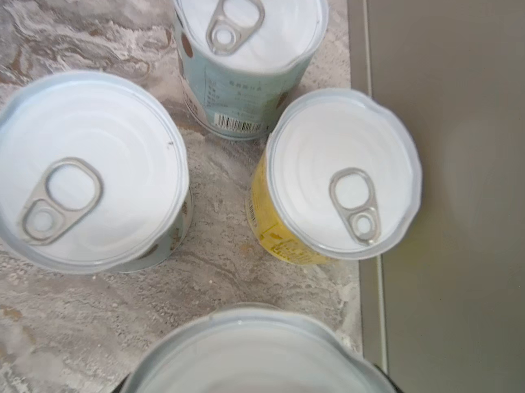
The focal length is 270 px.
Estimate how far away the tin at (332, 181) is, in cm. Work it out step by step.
Real span: about 7.4 cm
Edge pixels: (264, 153), (414, 215)
Span in the image = sqrt((414 - 264)^2 + (215 - 153)^2) = 162 px
Distance = focal length * real span / span in the image = 270 * 7.4 / 162 = 12.3 cm
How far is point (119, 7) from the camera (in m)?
0.18
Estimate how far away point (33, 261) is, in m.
0.10
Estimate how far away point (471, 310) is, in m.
0.11
